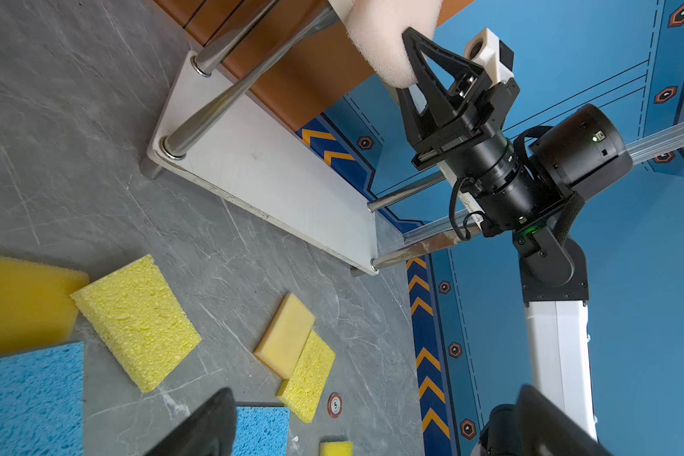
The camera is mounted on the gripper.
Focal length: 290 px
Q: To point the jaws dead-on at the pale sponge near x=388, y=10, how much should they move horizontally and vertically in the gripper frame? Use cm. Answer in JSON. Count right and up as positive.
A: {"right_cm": 1.3, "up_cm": 13.8}
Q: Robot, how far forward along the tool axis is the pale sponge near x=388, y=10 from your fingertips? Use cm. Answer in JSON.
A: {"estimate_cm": 22.4}
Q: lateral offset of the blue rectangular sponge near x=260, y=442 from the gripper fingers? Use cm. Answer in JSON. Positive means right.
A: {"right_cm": -15.9}
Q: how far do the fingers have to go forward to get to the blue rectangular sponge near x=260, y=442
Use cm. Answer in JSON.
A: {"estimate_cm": 18.0}
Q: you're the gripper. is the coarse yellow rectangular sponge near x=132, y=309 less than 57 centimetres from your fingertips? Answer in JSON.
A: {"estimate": true}
